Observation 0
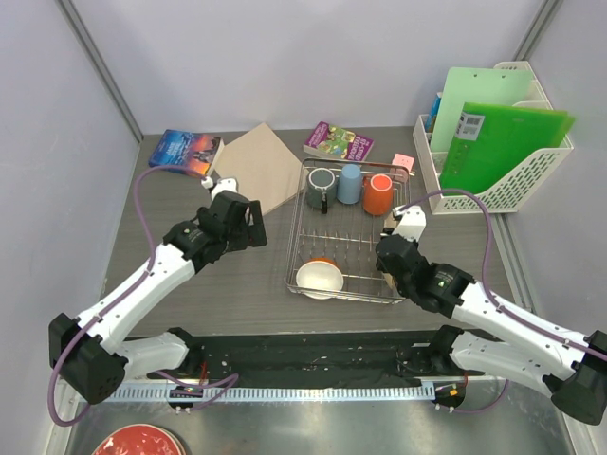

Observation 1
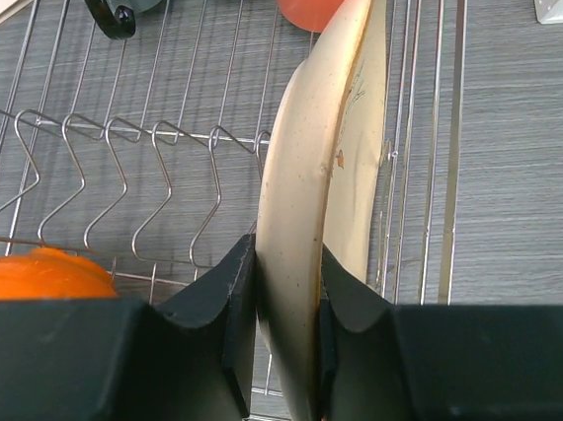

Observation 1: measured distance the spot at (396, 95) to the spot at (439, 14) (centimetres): 7.7
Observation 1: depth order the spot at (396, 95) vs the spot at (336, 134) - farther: spot at (396, 95)
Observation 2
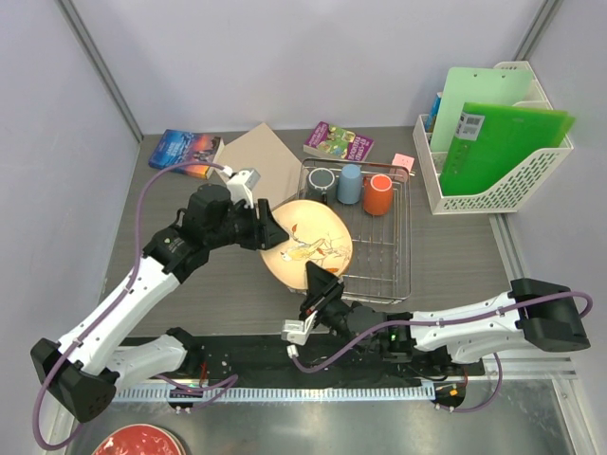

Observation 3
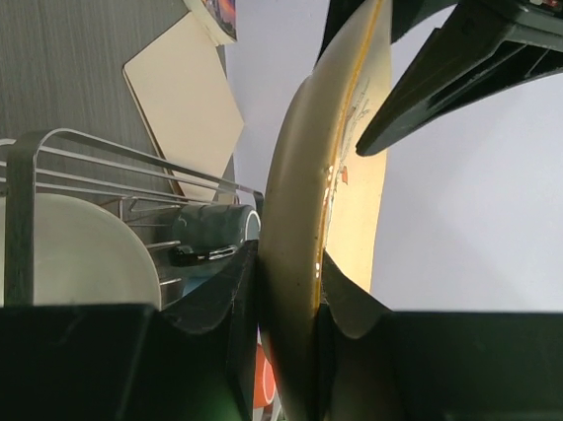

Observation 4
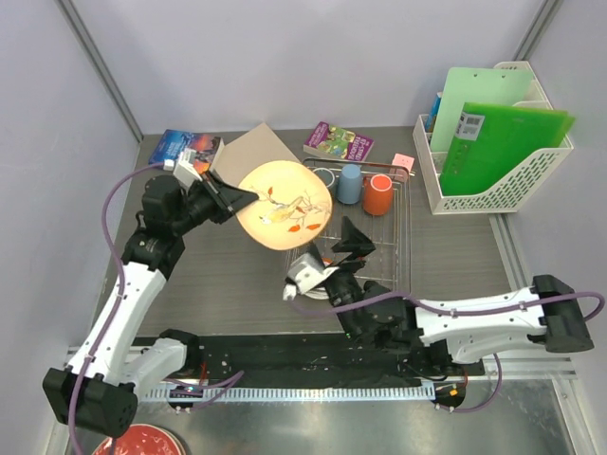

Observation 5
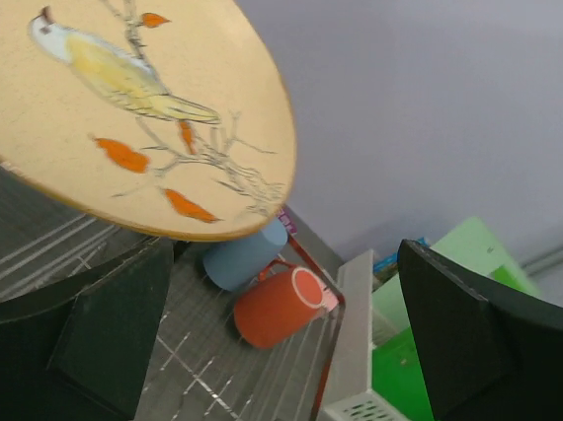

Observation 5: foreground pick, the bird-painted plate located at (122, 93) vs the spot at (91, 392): spot at (91, 392)
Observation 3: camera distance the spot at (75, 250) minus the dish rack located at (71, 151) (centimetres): -12.4
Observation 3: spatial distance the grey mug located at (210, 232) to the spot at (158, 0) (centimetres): 31.8
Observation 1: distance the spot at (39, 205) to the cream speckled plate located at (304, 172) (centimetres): 30.3
